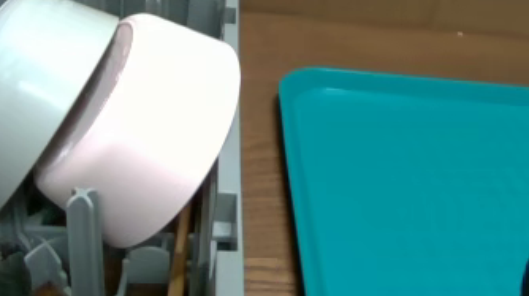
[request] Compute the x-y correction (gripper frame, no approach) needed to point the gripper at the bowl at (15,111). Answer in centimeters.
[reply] 10.7 cm to the left and 2.9 cm down
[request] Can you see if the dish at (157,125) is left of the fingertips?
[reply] yes
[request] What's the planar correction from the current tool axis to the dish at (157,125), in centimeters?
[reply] 5.0 cm to the left and 3.8 cm down
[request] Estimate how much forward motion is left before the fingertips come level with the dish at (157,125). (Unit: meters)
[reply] 0.118 m
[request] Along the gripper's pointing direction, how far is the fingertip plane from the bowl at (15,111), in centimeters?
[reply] 11.4 cm
